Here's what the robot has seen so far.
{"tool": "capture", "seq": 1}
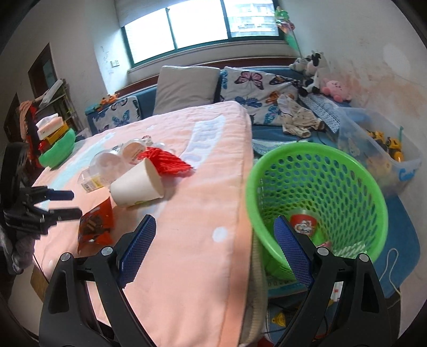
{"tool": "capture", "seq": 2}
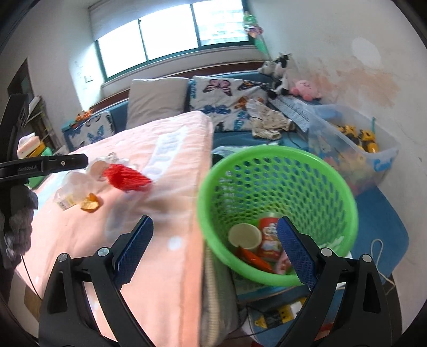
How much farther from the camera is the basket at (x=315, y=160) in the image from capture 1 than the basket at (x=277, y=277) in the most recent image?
165 mm.

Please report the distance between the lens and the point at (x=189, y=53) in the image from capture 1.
1556 mm.

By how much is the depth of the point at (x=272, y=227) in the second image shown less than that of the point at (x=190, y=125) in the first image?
121 mm.

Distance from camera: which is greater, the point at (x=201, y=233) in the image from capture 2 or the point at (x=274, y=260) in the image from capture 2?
The point at (x=274, y=260) in the image from capture 2.

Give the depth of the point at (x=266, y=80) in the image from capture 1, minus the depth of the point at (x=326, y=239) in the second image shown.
793 mm.

